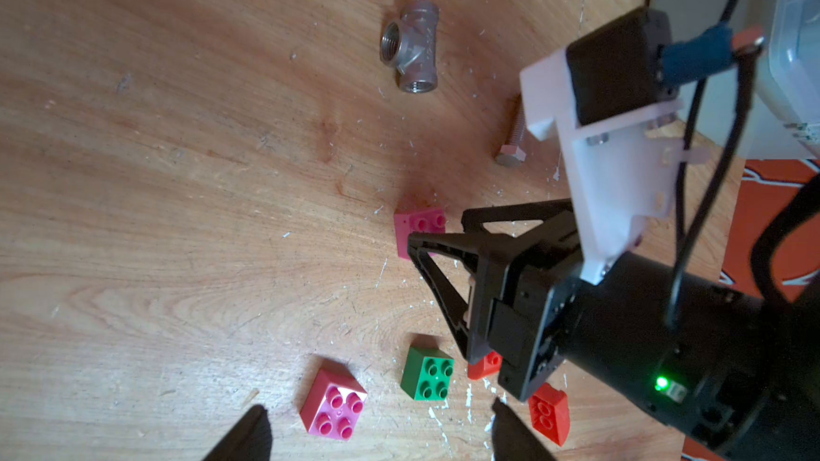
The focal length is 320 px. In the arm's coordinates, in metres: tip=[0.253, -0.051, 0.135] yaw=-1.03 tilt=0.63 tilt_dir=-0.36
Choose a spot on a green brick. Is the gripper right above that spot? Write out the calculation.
Green brick: pixel (425, 375)
Spot straight below the gripper: (280, 311)
Error right in the picture ~ 0.099 m
Error up in the picture ~ -0.056 m
Picture right, in the arm's axes = (cos(yaw), sin(yaw)) = (cos(-1.03), sin(-1.03)) = (0.515, -0.857)
Picture up, in the arm's axes = (-sin(yaw), cos(yaw)) = (0.857, 0.515)
Move = error right * picture right + error up * picture up = 0.099 * (0.515, -0.857) + (-0.056) * (0.857, 0.515) = (0.003, -0.114) m
Goal = tip + move = (0.253, -0.051) + (0.003, -0.114) = (0.256, -0.165) m
Length of the move = sqrt(0.003**2 + (-0.114)**2) = 0.114 m
Lined up (within 0.02 m)? 0.114 >= 0.02, so no
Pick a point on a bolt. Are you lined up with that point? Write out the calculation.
Bolt: pixel (510, 156)
Spot straight below the gripper: (280, 311)
Error right in the picture ~ 0.185 m
Error up in the picture ~ 0.099 m
Picture right, in the arm's axes = (cos(yaw), sin(yaw)) = (cos(-1.03), sin(-1.03)) = (0.515, -0.857)
Picture up, in the arm's axes = (-sin(yaw), cos(yaw)) = (0.857, 0.515)
Move = error right * picture right + error up * picture up = 0.185 * (0.515, -0.857) + 0.099 * (0.857, 0.515) = (0.180, -0.108) m
Goal = tip + move = (0.253, -0.051) + (0.180, -0.108) = (0.433, -0.159) m
Length of the move = sqrt(0.180**2 + (-0.108)**2) = 0.210 m
Lined up (within 0.02 m)? 0.210 >= 0.02, so no
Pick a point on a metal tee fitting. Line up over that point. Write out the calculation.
Metal tee fitting: pixel (410, 35)
Spot straight below the gripper: (280, 311)
Error right in the picture ~ 0.078 m
Error up in the picture ~ 0.161 m
Picture right, in the arm's axes = (cos(yaw), sin(yaw)) = (cos(-1.03), sin(-1.03)) = (0.515, -0.857)
Picture up, in the arm's axes = (-sin(yaw), cos(yaw)) = (0.857, 0.515)
Move = error right * picture right + error up * picture up = 0.078 * (0.515, -0.857) + 0.161 * (0.857, 0.515) = (0.178, 0.016) m
Goal = tip + move = (0.253, -0.051) + (0.178, 0.016) = (0.431, -0.035) m
Length of the move = sqrt(0.178**2 + 0.016**2) = 0.179 m
Already lined up (within 0.02 m)? 0.179 >= 0.02, so no
